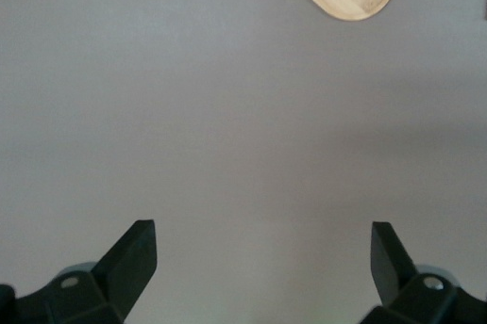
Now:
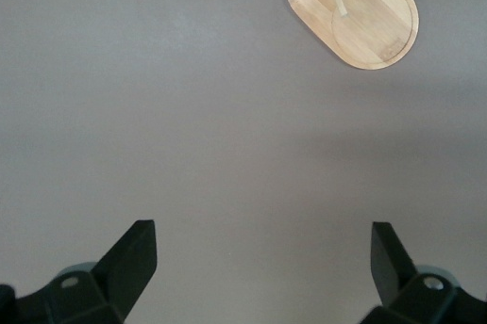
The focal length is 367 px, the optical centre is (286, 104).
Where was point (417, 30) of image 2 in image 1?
out of view
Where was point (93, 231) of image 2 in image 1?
[109, 182]
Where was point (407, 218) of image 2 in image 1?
[395, 160]
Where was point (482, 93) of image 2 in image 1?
[461, 39]
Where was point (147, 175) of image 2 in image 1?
[154, 129]
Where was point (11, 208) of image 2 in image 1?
[35, 164]
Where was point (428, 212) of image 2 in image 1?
[414, 153]
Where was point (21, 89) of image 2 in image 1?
[36, 54]
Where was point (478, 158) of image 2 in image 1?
[460, 101]
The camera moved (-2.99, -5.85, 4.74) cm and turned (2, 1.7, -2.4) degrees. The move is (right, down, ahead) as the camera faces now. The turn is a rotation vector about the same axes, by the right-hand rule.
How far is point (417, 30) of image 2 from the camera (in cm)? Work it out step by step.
Same point in image 1: out of view, so can't triangulate
Estimated depth ≈ 55.1 cm
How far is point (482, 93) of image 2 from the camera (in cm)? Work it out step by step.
Same point in image 1: (461, 39)
Lens distortion: small
Without the rotation = (461, 39) rotated by (-2, -1.7, 2.4) degrees = (449, 60)
Shift in x = 449 - 482 = -33 px
Pixels from centre = 449 - 286 = 163 px
Depth = (focal length * move right - pixels from centre * move ahead) / shift = (367 * (-2.99) - 163 * 4.74) / (-33) = (-1097.33 - 772.62) / (-33) = -1869.95 / (-33) = 56.7 cm
